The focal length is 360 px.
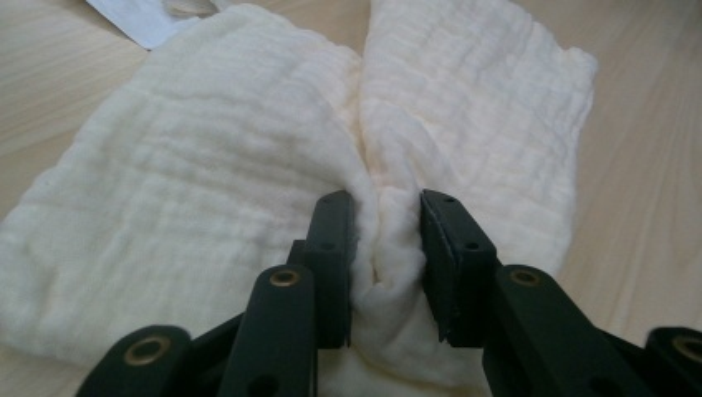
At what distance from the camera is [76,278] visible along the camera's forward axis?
0.271 ft

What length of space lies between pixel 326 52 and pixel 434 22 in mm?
62

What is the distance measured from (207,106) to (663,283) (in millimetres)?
168

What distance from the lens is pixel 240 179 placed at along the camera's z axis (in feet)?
0.329

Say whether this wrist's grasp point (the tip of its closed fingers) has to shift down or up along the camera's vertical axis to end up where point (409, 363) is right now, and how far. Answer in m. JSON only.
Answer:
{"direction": "down", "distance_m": 0.031}

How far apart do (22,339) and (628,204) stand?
0.645ft

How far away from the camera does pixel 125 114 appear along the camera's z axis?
104mm

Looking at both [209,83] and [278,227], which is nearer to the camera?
[278,227]

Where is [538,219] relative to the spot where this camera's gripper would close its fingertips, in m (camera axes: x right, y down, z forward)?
(0.052, -0.001, 0.003)

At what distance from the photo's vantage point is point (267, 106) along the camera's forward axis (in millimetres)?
111

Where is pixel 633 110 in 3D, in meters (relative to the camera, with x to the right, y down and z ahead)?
(0.139, -0.044, 0.176)

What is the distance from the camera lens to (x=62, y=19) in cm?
14.5

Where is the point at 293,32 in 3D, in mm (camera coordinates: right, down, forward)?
(-25, -71, 153)

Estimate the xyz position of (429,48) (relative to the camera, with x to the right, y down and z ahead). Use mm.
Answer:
(36, -69, 164)

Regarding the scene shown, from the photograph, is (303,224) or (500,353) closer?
(500,353)

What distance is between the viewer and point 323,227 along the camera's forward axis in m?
0.082

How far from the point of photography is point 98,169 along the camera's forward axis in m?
0.095

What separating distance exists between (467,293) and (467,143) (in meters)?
0.075

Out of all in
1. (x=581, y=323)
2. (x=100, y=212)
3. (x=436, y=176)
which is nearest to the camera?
(x=581, y=323)

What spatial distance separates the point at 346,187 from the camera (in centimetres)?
10.1

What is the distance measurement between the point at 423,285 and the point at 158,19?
0.514 feet

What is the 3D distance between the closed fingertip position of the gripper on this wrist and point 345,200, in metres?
0.024

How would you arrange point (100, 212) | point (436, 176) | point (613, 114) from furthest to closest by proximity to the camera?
point (613, 114), point (436, 176), point (100, 212)

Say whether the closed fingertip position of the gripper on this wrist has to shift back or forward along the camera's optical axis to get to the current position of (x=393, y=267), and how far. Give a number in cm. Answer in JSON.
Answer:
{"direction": "back", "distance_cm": 2.3}

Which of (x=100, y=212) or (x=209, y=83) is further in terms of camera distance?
(x=209, y=83)

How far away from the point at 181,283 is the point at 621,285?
14.2 centimetres

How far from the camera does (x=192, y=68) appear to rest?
12.2 cm
